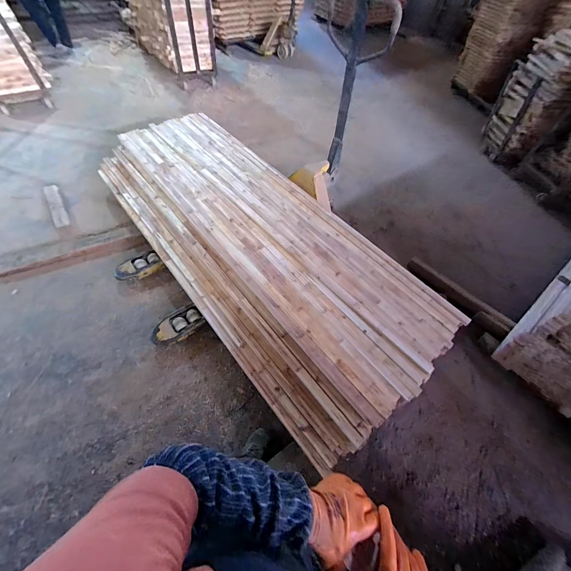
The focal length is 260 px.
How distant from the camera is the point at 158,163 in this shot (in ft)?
5.948

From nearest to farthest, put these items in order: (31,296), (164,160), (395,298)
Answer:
(395,298) → (31,296) → (164,160)

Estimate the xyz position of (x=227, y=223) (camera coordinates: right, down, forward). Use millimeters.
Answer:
(-336, -358, 1507)

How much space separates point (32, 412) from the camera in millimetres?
1221

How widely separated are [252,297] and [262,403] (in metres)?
0.544

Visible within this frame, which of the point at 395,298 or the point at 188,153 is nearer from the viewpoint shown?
the point at 395,298

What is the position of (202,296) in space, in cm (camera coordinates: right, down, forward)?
(-45.6, 6.2, 143.3)

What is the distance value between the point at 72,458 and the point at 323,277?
4.587ft

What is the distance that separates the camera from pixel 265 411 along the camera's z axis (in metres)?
1.312

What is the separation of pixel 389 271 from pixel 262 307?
0.707 m

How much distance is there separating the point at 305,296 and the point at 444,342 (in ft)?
2.216

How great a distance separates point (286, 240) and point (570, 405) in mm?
1668

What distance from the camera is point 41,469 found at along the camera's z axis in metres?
1.123

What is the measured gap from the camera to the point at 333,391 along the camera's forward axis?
1.102 m

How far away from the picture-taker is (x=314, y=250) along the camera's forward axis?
142.9cm

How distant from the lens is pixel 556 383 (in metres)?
1.309

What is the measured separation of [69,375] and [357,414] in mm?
1411

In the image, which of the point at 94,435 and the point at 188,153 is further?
the point at 188,153

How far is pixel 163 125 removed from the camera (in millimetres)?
2077

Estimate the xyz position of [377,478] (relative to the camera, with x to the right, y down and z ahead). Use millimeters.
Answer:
(429, 898, 1216)

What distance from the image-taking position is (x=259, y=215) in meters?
1.495

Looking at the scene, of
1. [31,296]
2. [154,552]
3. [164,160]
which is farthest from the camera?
[164,160]
